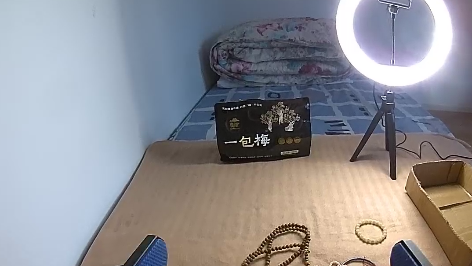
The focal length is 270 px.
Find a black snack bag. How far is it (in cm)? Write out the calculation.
Location: (253, 130)
Edges: (216, 132), (310, 126)
Size in pixels = sqrt((310 - 216)^2 + (132 - 126)^2) = 94 px
True size: about 23.4 cm
Depth = focal length * true size / size in pixels = 270 * 23.4 / 94 = 67.2 cm
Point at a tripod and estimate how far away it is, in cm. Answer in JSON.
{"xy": [385, 110], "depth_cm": 58.9}
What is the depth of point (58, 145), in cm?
38.2
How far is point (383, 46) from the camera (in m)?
0.512
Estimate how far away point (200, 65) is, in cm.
121.5
